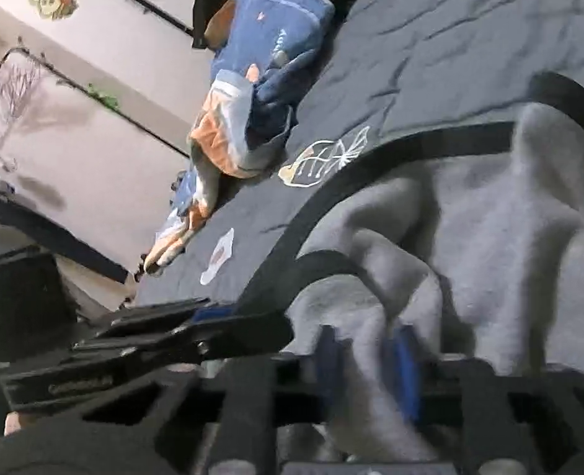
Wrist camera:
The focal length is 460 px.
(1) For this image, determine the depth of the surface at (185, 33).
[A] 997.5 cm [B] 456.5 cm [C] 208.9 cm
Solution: C
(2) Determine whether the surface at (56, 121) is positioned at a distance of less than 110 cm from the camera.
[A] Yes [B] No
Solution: B
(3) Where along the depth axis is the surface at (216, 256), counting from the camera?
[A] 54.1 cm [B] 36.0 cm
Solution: A
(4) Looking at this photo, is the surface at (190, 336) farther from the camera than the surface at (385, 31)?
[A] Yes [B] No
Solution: B
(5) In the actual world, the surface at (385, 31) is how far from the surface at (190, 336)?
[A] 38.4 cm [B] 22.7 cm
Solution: A
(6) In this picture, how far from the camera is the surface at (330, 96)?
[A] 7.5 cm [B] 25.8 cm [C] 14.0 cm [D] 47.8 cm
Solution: D
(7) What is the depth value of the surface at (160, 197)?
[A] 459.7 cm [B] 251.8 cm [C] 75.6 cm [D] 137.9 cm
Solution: B
